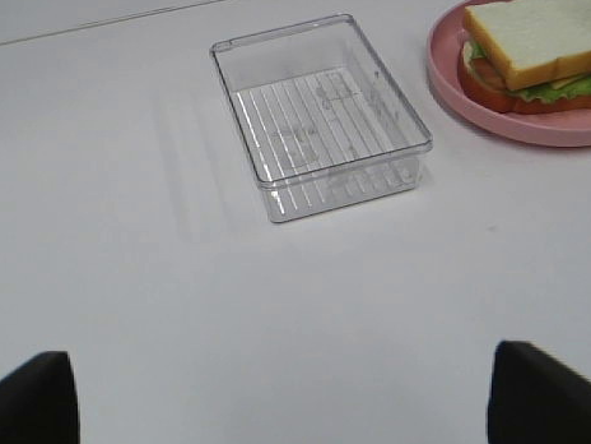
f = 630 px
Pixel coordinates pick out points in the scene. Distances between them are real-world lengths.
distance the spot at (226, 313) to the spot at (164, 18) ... 0.394 meters
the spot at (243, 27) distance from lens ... 0.663 meters
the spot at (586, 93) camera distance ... 0.518 meters
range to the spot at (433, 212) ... 0.478 meters
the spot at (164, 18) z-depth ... 0.684 meters
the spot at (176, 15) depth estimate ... 0.687 meters
